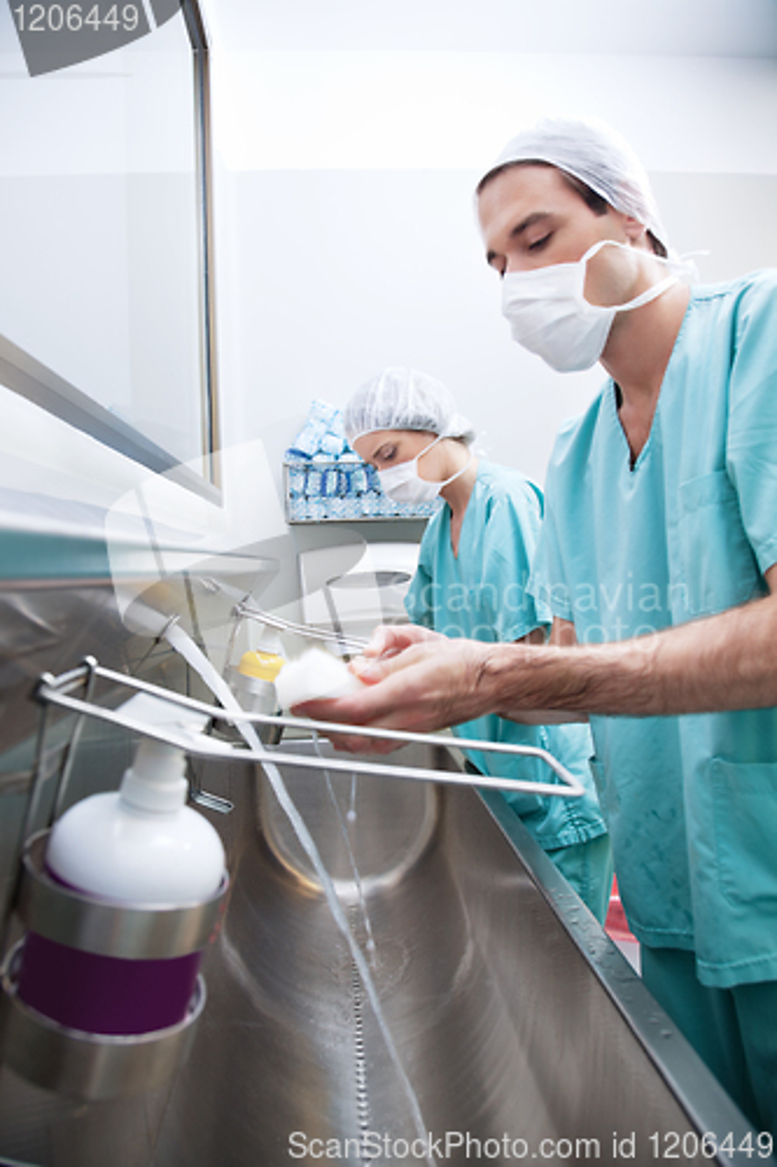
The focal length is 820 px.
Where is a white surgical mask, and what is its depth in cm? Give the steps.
Pixel: (568, 311)
Endpoints: (512, 325), (684, 269)
Size in pixels = √((684 − 512)² + (325 − 269)²) = 181 px
Physical size ≈ 23.2 cm
Distance = focal length × physical size / size in pixels = 820 × 23.2 / 181 = 105.1 cm
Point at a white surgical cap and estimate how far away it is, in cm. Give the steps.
Pixel: (589, 164)
Endpoints: (521, 131), (666, 234)
Size in pixels = √((666 − 521)² + (234 − 131)²) = 178 px
Physical size ≈ 22.1 cm
Distance = focal length × physical size / size in pixels = 820 × 22.1 / 178 = 101.8 cm
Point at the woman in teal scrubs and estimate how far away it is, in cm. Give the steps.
Pixel: (481, 594)
Endpoints: (397, 369), (603, 920)
Size in pixels = √((603 − 397)² + (920 − 369)²) = 588 px
Physical size ≈ 111.6 cm
Distance = focal length × physical size / size in pixels = 820 × 111.6 / 588 = 155.6 cm
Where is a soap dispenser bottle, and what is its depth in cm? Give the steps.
Pixel: (127, 876)
Endpoints: (89, 1032), (166, 743)
Size in pixels = √((166 − 89)² + (1032 − 743)²) = 299 px
Physical size ≈ 15.0 cm
Distance = focal length × physical size / size in pixels = 820 × 15.0 / 299 = 41.1 cm
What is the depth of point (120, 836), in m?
0.415
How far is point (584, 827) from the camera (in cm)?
123.4
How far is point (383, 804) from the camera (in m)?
1.258
